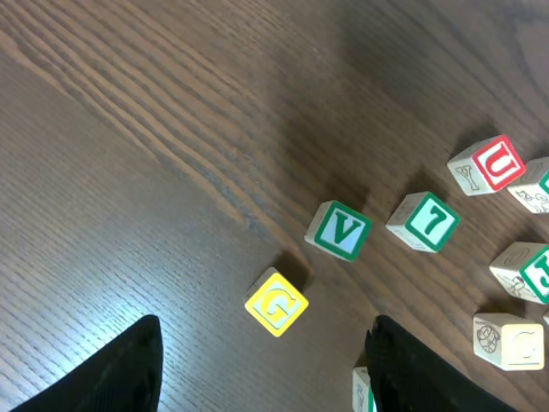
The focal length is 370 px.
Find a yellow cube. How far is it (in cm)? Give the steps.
Pixel: (276, 304)
Edges: (255, 284), (294, 321)
Apparent size = sqrt((294 - 255)^2 + (321 - 284)^2) = 54 px
Physical size: about 3.3 cm
Distance from the camera = focal length * physical size / apparent size = 370 * 3.3 / 54 = 22.6 cm
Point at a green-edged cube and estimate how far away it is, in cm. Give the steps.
Pixel: (423, 222)
Edges: (400, 204), (447, 239)
Apparent size = sqrt((447 - 400)^2 + (239 - 204)^2) = 59 px
Physical size: about 3.9 cm
Distance from the camera = focal length * physical size / apparent size = 370 * 3.9 / 59 = 24.5 cm
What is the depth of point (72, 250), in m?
0.25
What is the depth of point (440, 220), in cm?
24.3
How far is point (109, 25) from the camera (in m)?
0.26
